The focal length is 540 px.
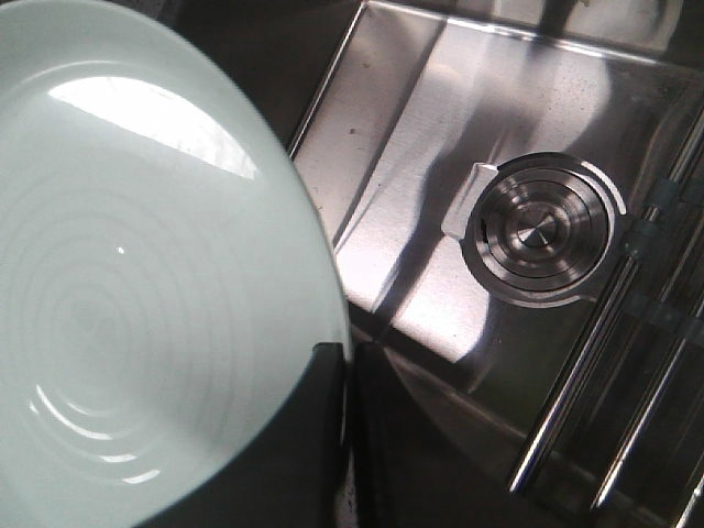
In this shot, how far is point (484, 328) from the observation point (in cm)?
46.3

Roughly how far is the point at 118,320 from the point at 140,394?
22mm

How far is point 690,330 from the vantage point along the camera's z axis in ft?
1.134

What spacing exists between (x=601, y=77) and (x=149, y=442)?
1.448ft

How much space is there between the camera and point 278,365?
0.429ft

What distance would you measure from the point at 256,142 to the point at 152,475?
10.0cm

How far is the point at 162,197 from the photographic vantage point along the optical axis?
0.500 ft

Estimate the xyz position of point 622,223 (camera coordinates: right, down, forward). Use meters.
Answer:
(0.214, -0.019, 0.428)

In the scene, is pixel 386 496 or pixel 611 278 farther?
pixel 611 278

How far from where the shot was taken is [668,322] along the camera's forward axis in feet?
1.220

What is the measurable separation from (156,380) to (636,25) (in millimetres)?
431

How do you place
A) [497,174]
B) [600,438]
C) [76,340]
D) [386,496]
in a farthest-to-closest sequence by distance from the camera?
[497,174] → [600,438] → [76,340] → [386,496]

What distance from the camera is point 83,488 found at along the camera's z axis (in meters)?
0.161

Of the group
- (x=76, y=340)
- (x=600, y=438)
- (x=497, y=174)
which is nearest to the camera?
(x=76, y=340)

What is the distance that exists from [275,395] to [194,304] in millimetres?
34

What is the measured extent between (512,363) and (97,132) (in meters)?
0.378

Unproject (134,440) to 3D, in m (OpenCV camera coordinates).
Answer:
(-0.063, 0.056, 0.159)

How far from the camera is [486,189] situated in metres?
0.488

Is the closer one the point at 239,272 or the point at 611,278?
the point at 239,272

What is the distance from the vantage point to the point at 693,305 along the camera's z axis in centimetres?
35.7

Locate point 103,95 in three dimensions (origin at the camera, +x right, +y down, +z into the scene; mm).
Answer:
(-69, -43, 153)

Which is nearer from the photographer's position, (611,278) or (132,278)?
(132,278)

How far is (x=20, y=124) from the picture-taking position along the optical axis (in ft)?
0.538
